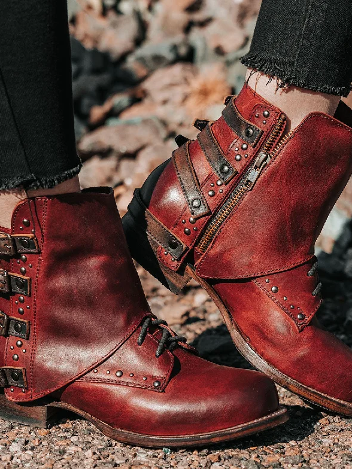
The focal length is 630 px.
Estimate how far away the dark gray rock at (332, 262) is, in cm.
276.6
